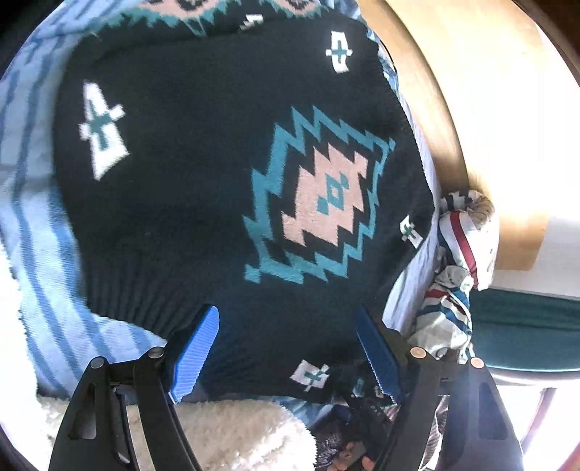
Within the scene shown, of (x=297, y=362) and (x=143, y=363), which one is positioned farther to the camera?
(x=297, y=362)

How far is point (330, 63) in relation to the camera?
24.1 cm

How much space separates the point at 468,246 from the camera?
54.6 cm

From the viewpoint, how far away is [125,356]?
140mm

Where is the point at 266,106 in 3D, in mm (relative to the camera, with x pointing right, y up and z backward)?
(-24, 142, -201)

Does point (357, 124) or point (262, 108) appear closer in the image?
point (262, 108)

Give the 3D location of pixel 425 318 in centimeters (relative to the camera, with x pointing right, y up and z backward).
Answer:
(40.5, -22.4, -54.4)

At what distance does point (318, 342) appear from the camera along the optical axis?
0.277m

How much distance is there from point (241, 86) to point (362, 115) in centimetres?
20.4

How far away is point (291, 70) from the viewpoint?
20.8cm

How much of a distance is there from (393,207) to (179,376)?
0.400 meters

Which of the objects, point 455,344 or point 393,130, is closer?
point 393,130

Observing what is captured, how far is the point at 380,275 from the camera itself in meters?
0.367

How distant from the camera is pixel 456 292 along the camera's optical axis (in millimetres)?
558

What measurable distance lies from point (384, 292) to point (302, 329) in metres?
0.196

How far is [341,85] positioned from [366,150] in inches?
4.29

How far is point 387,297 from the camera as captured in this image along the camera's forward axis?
38.6 cm
